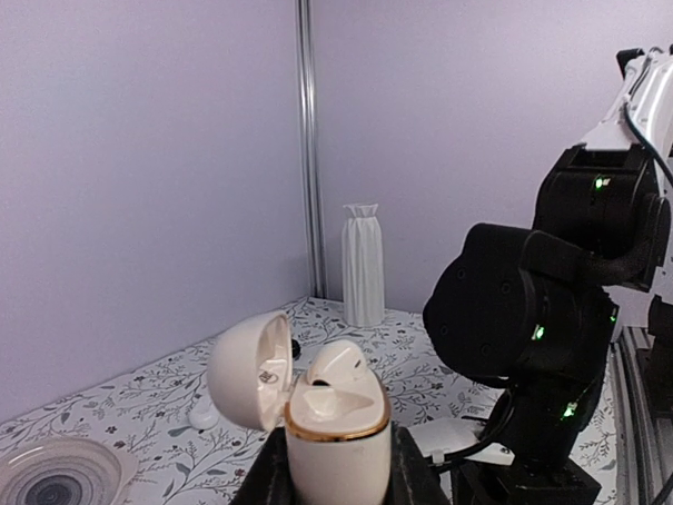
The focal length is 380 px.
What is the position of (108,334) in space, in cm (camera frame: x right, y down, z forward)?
(-37.8, 13.6, 54.3)

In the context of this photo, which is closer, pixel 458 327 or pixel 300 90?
pixel 458 327

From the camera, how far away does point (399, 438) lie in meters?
0.086

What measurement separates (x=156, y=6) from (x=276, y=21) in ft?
1.104

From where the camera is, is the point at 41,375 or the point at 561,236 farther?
the point at 41,375

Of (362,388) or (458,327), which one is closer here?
(362,388)

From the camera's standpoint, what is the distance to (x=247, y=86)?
0.755 metres

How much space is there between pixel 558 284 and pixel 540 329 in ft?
0.099

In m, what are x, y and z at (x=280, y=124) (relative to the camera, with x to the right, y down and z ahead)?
(-0.131, -0.303, 0.854)

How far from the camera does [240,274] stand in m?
0.788

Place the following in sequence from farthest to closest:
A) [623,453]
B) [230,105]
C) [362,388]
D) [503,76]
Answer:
[230,105], [503,76], [623,453], [362,388]

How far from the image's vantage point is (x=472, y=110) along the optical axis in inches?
27.51

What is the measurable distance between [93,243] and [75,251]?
0.036 m

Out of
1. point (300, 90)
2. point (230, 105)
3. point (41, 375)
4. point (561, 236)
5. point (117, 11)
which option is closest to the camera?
point (561, 236)

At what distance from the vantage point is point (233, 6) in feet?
2.249

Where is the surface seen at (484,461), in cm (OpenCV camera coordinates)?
(8.2, 11.6, 17.8)

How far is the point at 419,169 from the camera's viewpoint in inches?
31.21

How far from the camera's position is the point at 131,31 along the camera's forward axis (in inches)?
20.17

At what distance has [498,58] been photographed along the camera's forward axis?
25.21 inches

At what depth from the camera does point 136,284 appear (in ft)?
1.922

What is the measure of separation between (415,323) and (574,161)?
1.869 feet

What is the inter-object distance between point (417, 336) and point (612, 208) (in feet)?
1.776

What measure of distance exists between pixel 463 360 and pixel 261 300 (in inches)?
28.75
